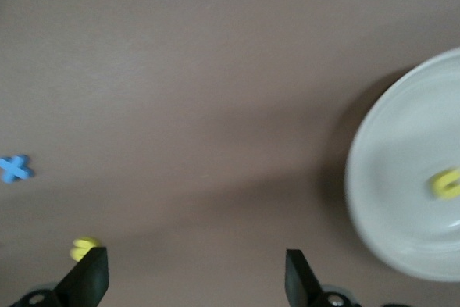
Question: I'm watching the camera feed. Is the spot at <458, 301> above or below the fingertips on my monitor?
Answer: Below

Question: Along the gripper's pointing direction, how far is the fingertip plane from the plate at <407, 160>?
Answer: Approx. 10.3 centimetres

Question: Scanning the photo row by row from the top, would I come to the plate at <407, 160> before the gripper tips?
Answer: Yes

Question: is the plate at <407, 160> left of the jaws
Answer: No

